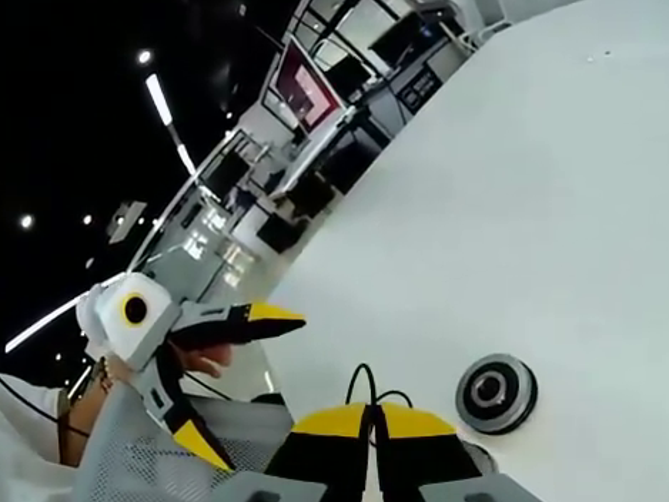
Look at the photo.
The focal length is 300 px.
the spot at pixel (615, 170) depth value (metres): 0.149
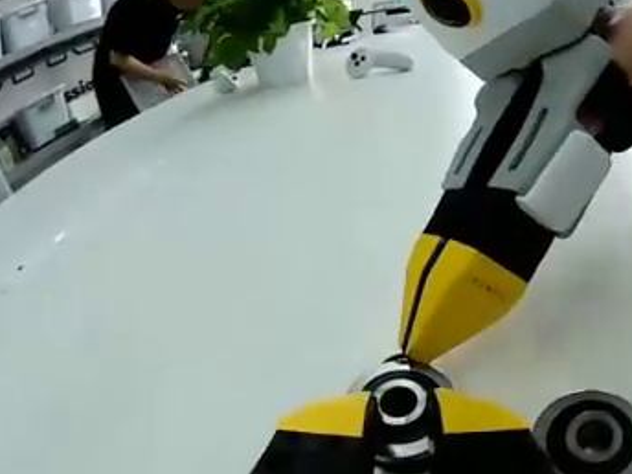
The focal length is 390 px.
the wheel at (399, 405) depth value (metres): 0.131
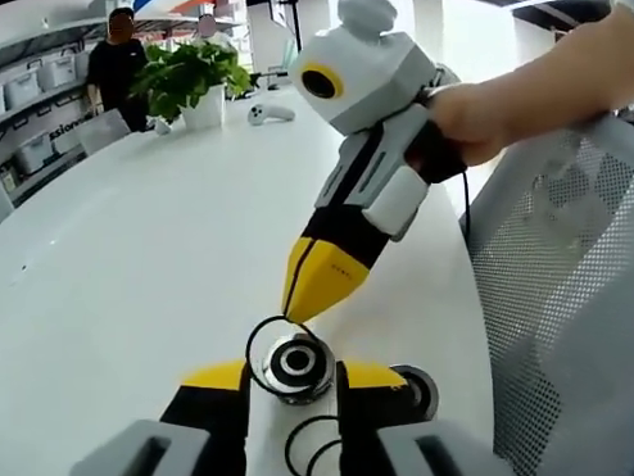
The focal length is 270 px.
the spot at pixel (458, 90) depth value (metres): 0.139
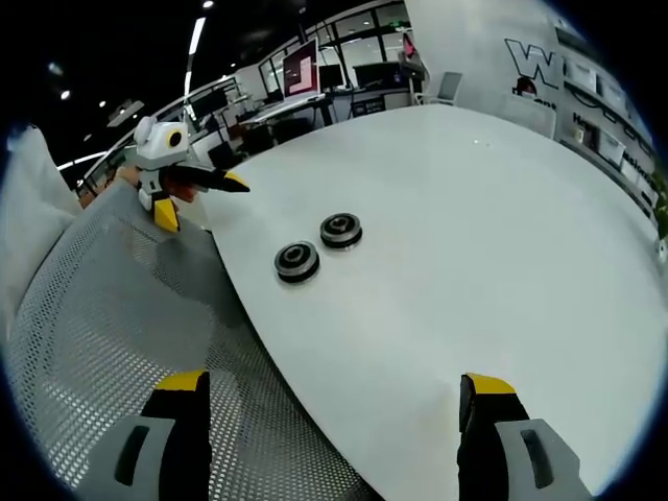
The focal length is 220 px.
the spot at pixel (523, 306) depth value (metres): 0.143
